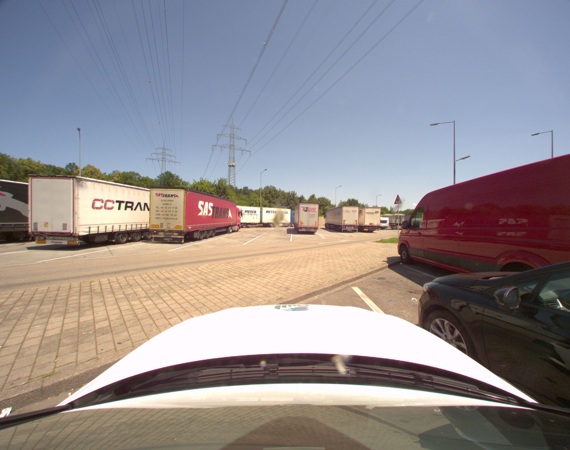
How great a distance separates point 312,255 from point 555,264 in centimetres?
786

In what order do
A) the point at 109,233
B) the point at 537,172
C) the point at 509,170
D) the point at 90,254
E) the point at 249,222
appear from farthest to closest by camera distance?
the point at 249,222 → the point at 109,233 → the point at 90,254 → the point at 509,170 → the point at 537,172

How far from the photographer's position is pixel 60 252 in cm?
1121

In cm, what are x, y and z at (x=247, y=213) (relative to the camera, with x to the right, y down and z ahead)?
(-786, -197, 4037)

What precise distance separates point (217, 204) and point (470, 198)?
2003 cm

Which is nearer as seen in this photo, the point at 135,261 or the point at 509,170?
the point at 509,170

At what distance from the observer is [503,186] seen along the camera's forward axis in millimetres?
4091

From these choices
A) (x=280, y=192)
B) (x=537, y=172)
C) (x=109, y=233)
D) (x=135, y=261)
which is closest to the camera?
(x=537, y=172)

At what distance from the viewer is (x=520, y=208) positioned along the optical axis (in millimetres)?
3720

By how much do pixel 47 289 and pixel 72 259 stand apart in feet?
23.2

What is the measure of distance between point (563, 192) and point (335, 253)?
727 centimetres

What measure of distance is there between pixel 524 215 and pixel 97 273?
10.4m

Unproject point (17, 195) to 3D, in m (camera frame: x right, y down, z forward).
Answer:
(-16.96, -1.72, 13.34)

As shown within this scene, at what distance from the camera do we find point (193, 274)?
588cm

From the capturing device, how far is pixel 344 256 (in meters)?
8.91

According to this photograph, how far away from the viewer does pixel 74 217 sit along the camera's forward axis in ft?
37.5

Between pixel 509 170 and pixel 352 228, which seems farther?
pixel 352 228

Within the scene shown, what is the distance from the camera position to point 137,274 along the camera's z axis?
5.73 metres

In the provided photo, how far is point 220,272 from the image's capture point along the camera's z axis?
19.9 ft

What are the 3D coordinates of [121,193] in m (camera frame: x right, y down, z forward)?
(-11.26, -1.99, 14.30)

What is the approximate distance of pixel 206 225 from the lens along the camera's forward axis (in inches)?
743

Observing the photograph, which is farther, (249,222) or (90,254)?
(249,222)

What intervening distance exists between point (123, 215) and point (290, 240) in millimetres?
12764
